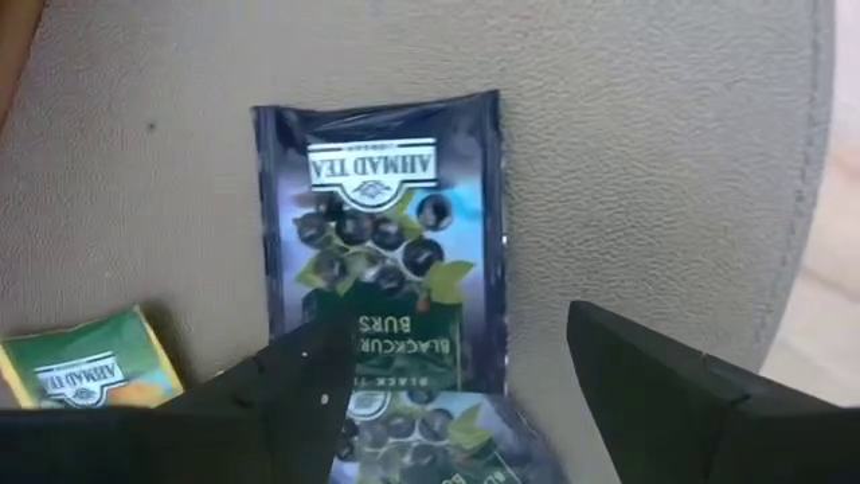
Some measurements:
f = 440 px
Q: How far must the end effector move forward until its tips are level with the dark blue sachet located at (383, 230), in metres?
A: 0.008
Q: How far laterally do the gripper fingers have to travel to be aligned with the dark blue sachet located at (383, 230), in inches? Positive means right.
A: -0.8
